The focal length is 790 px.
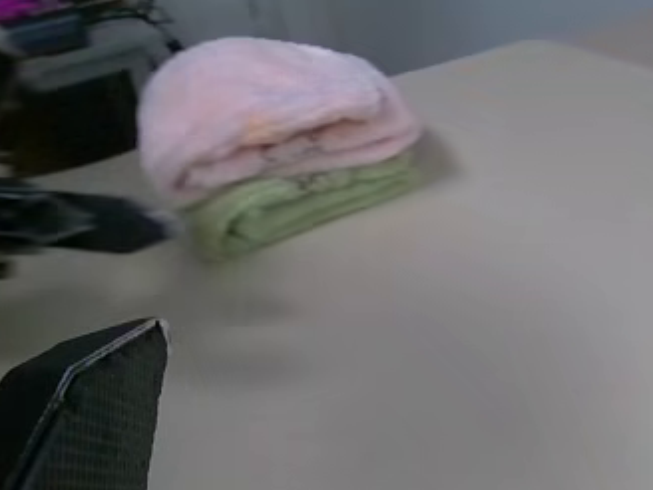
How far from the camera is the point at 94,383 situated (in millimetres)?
78

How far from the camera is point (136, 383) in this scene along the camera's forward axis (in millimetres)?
90

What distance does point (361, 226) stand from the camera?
20.42 inches

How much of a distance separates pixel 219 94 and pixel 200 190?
62 millimetres

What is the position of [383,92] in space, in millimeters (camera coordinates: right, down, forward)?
(38, -101, 529)

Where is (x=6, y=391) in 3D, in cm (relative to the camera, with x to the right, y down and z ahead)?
(-3.0, 1.4, 7.4)

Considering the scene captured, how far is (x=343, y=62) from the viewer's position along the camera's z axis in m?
0.55

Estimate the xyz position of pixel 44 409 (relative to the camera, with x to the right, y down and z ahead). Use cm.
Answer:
(-2.5, 1.4, 7.0)

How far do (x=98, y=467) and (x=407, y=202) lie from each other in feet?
1.55

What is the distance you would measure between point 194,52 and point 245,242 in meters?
0.14

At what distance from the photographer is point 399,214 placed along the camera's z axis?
0.52m

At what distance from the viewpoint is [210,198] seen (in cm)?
51.2

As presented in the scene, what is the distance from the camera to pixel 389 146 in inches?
21.13

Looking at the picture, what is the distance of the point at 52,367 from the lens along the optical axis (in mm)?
77

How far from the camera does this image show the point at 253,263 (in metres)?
0.50
